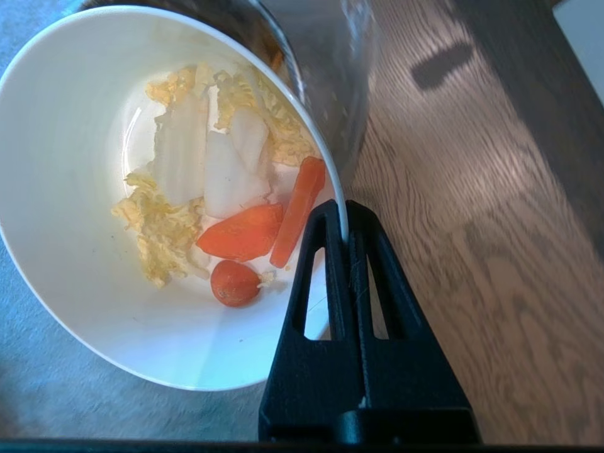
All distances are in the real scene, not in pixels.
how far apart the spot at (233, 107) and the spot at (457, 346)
559 millimetres
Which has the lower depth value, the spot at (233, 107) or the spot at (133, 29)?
The spot at (133, 29)
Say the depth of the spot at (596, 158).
505 millimetres
